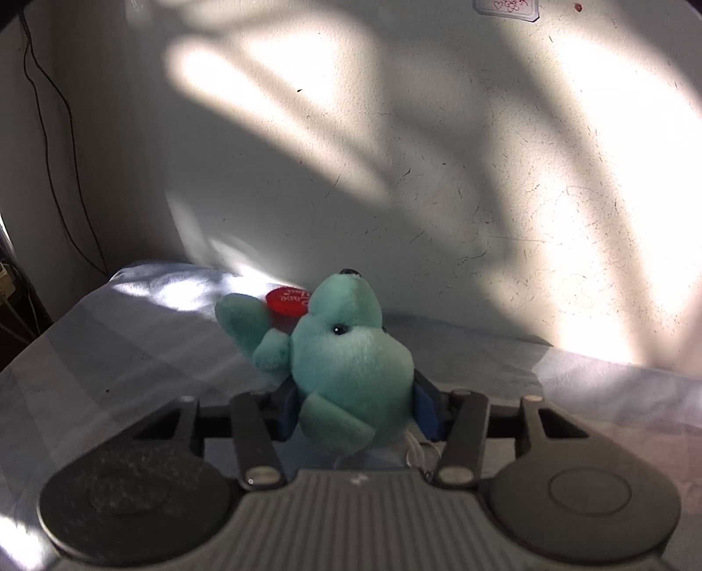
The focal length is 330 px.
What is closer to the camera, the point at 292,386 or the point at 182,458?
the point at 182,458

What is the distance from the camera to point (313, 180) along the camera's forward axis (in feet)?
0.689

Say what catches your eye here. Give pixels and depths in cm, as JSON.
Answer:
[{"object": "teal plush toy", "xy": [351, 365], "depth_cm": 10.5}, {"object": "sunlit wall", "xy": [439, 154], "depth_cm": 16.7}]

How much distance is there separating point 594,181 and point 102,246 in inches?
22.81

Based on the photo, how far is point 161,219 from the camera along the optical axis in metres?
0.306

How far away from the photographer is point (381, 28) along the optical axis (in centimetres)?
13.0

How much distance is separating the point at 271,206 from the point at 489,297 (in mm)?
174

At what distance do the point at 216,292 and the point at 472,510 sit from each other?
0.270m

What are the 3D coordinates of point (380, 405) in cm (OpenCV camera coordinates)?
(0.7, 3.4, 10.4)

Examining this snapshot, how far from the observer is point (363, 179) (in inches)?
7.71

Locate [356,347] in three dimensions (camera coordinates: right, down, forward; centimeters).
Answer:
(-0.1, 1.5, 10.8)

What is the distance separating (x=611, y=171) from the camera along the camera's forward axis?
0.415 feet

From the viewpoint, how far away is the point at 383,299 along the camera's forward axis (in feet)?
0.820

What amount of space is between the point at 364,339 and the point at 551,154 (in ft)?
0.455

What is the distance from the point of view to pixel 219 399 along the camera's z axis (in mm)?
176

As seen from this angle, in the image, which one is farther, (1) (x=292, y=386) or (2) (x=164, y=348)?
(2) (x=164, y=348)

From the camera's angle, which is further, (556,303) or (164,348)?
(164,348)

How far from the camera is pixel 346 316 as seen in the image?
11.5 centimetres
